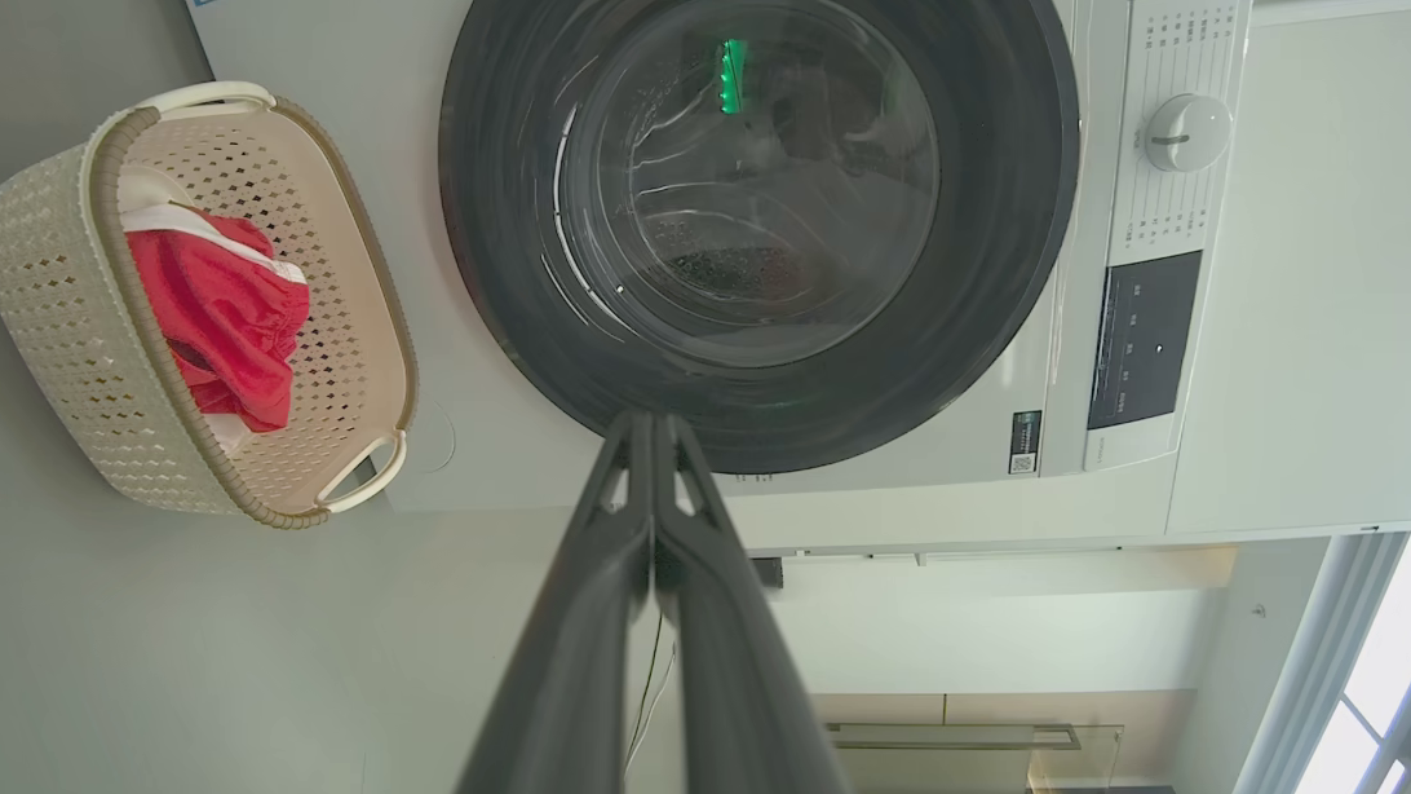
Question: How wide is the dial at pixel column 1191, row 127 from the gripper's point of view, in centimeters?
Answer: 6 cm

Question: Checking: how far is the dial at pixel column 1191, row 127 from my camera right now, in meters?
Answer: 0.45 m

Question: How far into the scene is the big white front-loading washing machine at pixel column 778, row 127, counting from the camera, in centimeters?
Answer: 48 cm

